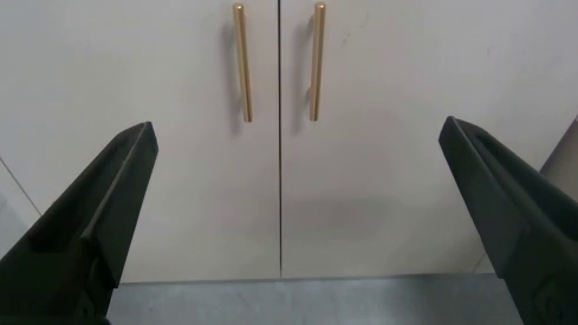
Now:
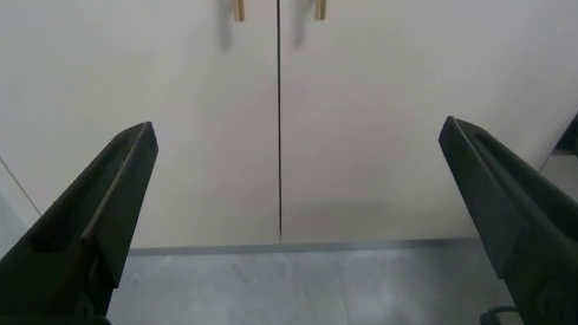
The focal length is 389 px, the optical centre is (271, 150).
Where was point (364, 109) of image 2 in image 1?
[355, 178]
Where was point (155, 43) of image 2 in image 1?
[178, 130]
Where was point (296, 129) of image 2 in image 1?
[296, 192]
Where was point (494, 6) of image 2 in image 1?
[463, 106]
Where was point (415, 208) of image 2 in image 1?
[401, 252]
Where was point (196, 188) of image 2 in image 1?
[208, 235]
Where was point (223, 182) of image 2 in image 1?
[232, 231]
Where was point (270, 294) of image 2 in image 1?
[271, 321]
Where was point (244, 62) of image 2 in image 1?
[252, 144]
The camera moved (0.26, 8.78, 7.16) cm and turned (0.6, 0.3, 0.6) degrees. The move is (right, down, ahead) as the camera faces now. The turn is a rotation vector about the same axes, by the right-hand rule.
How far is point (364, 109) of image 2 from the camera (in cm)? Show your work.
Match in image 1: (355, 178)
Lens distortion: small
With the camera's turn undone = (355, 178) rotated by (-0.6, -0.3, -0.6) degrees = (353, 181)
Disparity in y = 181 − 109 = 72 px
Pixels from centre = 181 − 150 = 31 px
Depth = (focal length × move down − pixels from centre × move ahead) ÷ disparity = (389 × 8.78 − 31 × 7.16) ÷ 72 = (3415.42 − 221.96) ÷ 72 = 3193.46 ÷ 72 = 44.4 cm
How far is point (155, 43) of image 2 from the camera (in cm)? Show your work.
Match in image 1: (178, 130)
Lens distortion: small
With the camera's turn undone = (178, 130) rotated by (-0.6, -0.3, -0.6) degrees = (176, 135)
Disparity in y = 135 − 43 = 92 px
Pixels from centre = 135 − 150 = -15 px
Depth = (focal length × move down − pixels from centre × move ahead) ÷ disparity = (389 × 8.78 − (-15) × 7.16) ÷ 92 = (3415.42 − (-107.4)) ÷ 92 = 3522.82 ÷ 92 = 38.3 cm
